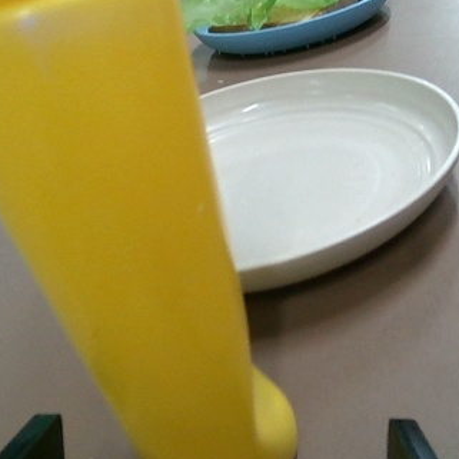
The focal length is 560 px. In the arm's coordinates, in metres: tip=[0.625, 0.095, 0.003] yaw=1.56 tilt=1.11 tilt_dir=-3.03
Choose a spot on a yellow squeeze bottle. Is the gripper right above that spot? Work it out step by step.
Yellow squeeze bottle: at (106, 212)
Going straight down, the gripper lands at: (236, 442)
Offset right in the picture ≈ 0.007 m (measured parallel to the ground, though from here the point appears left of the landing spot)
Offset up in the picture ≈ -0.025 m (measured parallel to the ground, though from here the point appears above the landing spot)
Picture right, in the arm's axes = (cos(yaw), sin(yaw)) = (cos(1.56), sin(1.56)) = (0.011, 1.000)
Picture up, in the arm's axes = (-sin(yaw), cos(yaw)) = (-1.000, 0.011)
Move = offset right × picture right + offset up × picture up = 0.007 × (0.011, 1.000) + (-0.025) × (-1.000, 0.011) = (0.025, 0.007) m
Goal = tip + move = (0.625, 0.095) + (0.025, 0.007) = (0.650, 0.102) m
Distance to move = √(0.025² + 0.007²) = 0.026 m
Lined up (within 0.02 m)? 0.026 ≥ 0.02, so no
